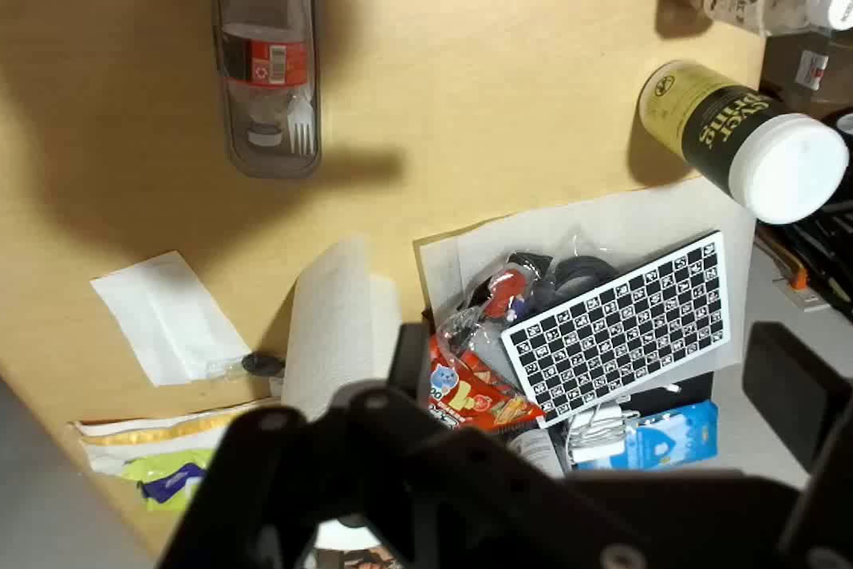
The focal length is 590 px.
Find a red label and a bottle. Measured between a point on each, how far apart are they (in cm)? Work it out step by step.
Red label: pixel (278, 69), depth ≈ 46.8 cm
Bottle: pixel (264, 34), depth ≈ 45.4 cm
Difference across the image ≈ 2.2 cm
Depth difference = 46.8 - 45.4 = 1.4 cm
Distance = √(difference across the image² + depth difference²) = √(2.2² + 1.4²) = 2.6 cm
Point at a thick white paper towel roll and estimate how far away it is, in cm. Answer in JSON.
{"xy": [345, 312], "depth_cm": 58.4}
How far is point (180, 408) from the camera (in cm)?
72.8
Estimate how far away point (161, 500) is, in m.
0.743
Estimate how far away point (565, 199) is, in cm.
67.1
